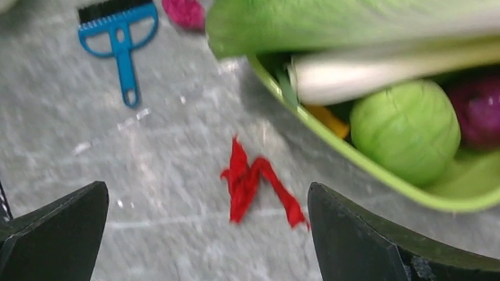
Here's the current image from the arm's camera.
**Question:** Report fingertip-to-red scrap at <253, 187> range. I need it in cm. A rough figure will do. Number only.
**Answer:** 23

